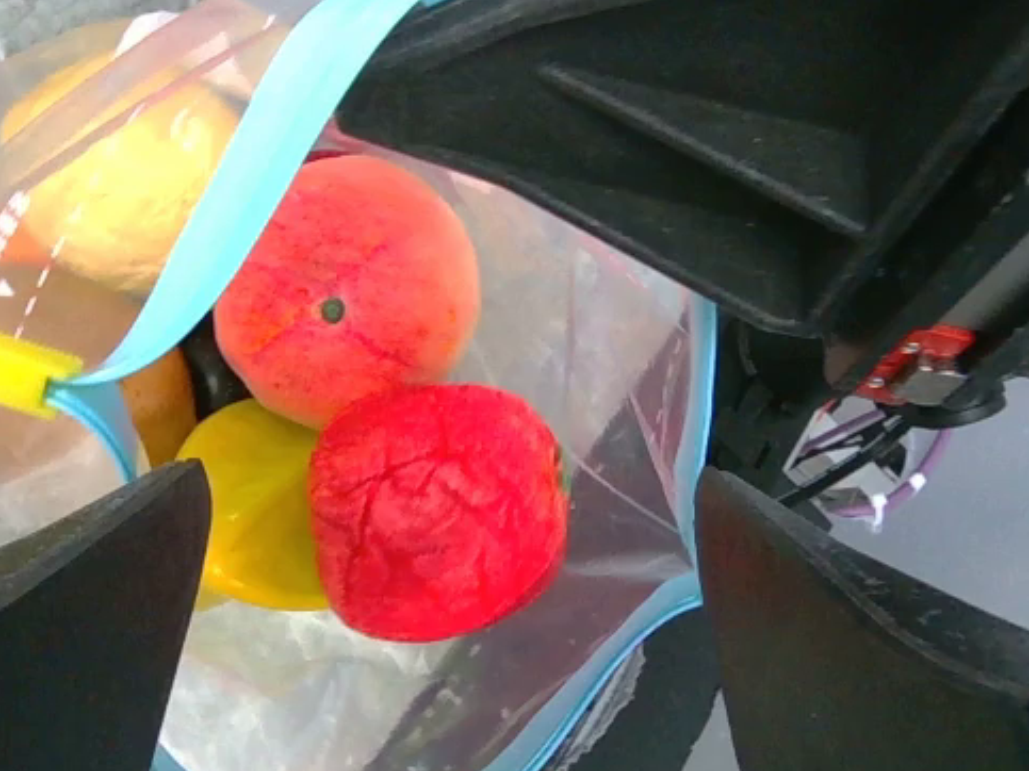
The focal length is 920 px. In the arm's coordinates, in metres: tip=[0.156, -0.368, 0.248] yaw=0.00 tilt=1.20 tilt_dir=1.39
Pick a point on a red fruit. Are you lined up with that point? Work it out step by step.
Red fruit: at (348, 299)
Spot straight below the gripper: (333, 527)
Offset right in the picture ≈ 0.004 m
Offset up in the picture ≈ 0.061 m
Picture right, in the arm's axes = (cos(yaw), sin(yaw)) = (cos(0.00), sin(0.00)) = (1.000, 0.000)
Picture up, in the arm's axes = (-sin(yaw), cos(yaw)) = (0.000, 1.000)
Move = offset right · picture right + offset up · picture up = 0.004 · (1.000, 0.000) + 0.061 · (0.000, 1.000) = (0.004, 0.061) m
Goal = tip + move = (0.156, -0.368) + (0.004, 0.061) = (0.160, -0.307) m
Length of the move = √(0.004² + 0.061²) = 0.061 m
Lined up (within 0.02 m)? 0.061 ≥ 0.02, so no
